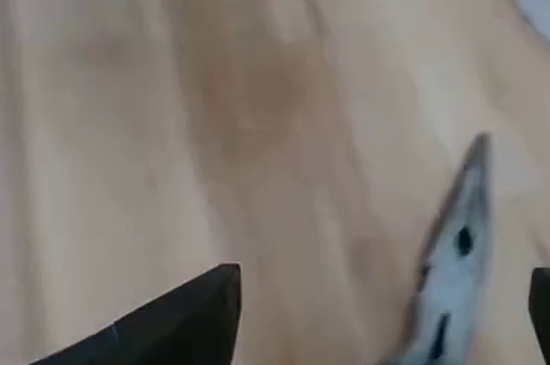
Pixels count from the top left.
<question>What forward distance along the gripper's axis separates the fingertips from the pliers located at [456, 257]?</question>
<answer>0.042m</answer>
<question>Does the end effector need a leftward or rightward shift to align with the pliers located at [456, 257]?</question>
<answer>Right</answer>
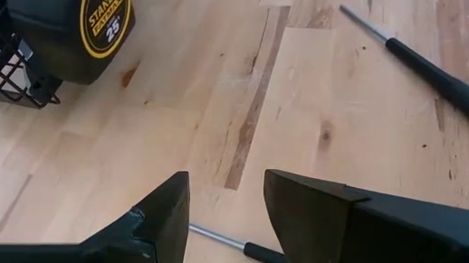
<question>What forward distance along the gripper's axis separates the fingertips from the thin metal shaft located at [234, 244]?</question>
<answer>0.053m</answer>
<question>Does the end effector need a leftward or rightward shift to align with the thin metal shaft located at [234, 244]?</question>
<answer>Right</answer>
